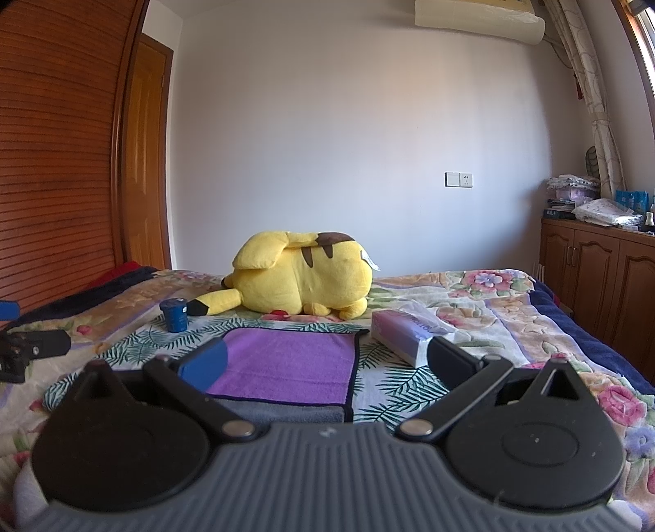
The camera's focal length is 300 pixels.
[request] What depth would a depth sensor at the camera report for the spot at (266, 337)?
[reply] about 0.607 m
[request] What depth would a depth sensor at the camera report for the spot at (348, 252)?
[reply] about 0.790 m
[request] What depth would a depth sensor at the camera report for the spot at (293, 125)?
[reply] about 1.705 m
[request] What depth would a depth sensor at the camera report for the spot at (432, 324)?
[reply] about 0.506 m
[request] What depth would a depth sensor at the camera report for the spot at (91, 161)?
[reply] about 0.755 m
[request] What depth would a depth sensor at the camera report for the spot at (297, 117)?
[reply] about 1.690 m
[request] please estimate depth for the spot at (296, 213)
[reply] about 1.822 m
